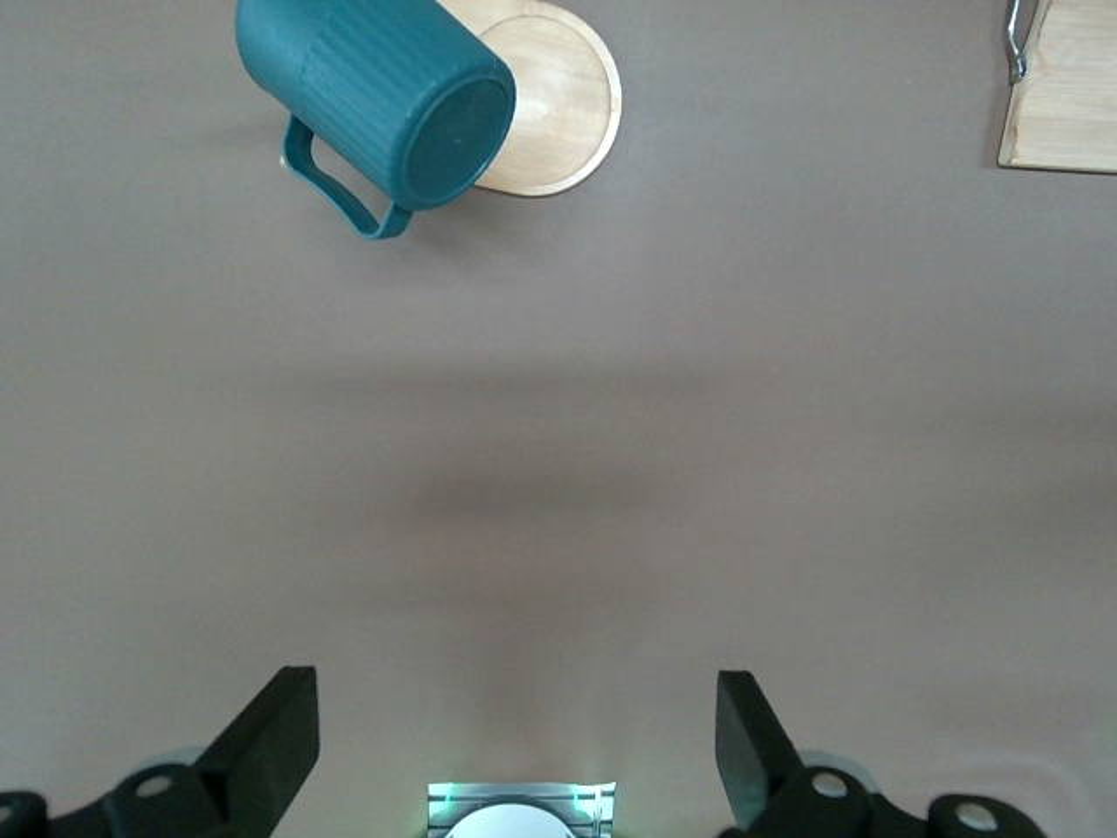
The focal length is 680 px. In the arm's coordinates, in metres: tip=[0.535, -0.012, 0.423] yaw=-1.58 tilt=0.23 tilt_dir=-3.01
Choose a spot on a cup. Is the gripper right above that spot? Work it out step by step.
Cup: pixel (376, 96)
Going straight down, the gripper lands at: (534, 343)
Error right in the image ≈ -0.054 m
Error up in the image ≈ 0.153 m
Image right, in the arm's axes = (cos(yaw), sin(yaw)) = (cos(-1.58), sin(-1.58)) = (-0.009, -1.000)
Image up, in the arm's axes = (-sin(yaw), cos(yaw)) = (1.000, -0.009)
Move = error right * image right + error up * image up = -0.054 * (-0.009, -1.000) + 0.153 * (1.000, -0.009) = (0.153, 0.053) m
Goal = tip + move = (0.535, -0.012) + (0.153, 0.053) = (0.688, 0.041) m
Distance to move = sqrt(0.153^2 + 0.053^2) = 0.162 m
Lined up (within 0.02 m)? 0.162 >= 0.02, so no
